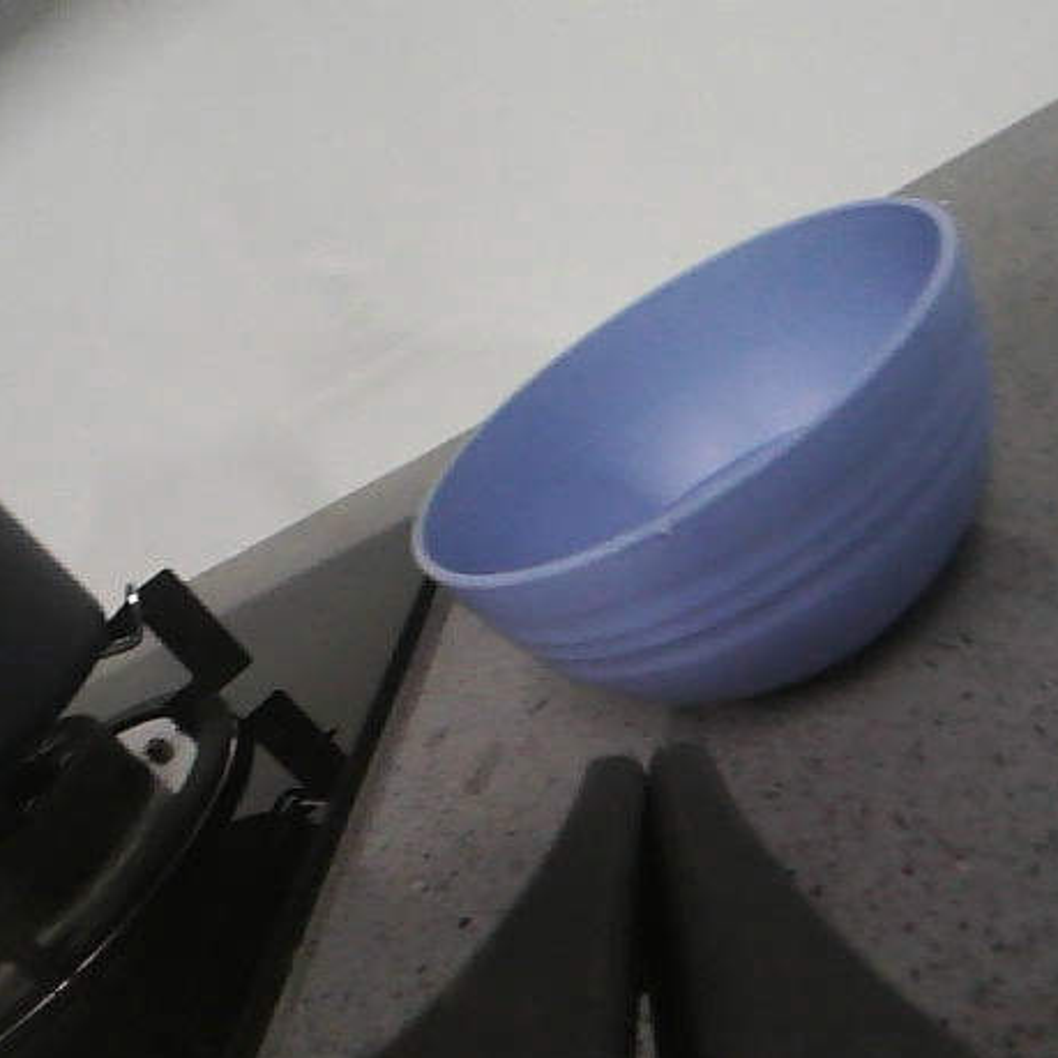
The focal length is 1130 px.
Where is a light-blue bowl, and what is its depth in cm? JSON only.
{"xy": [724, 494], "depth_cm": 20.5}
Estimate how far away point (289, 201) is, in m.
0.555
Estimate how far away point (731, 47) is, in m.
0.521
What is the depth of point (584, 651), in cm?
23.8
